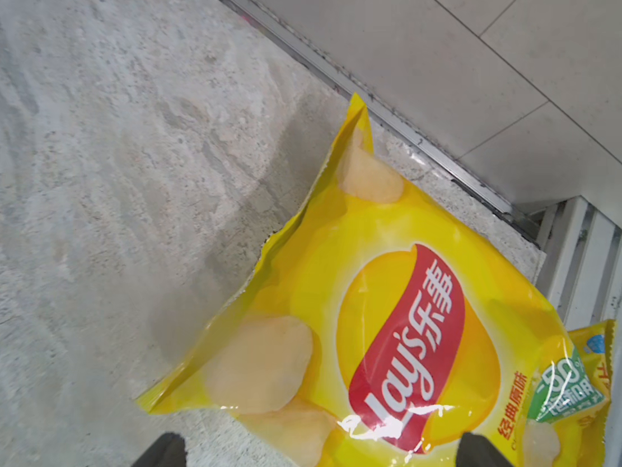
[request] What's the sideways correction so the jaws line up with the yellow foil chip bag near <383, 342> in inches? Number only. Use signs: + is right.
[reply] 1.0
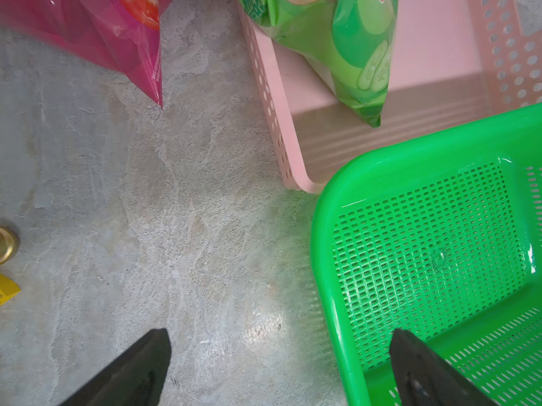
[request] What's the sideways correction so the jaws line up with the green bag near <331, 18> in inches? Number only. Count right as positive.
[reply] 1.1
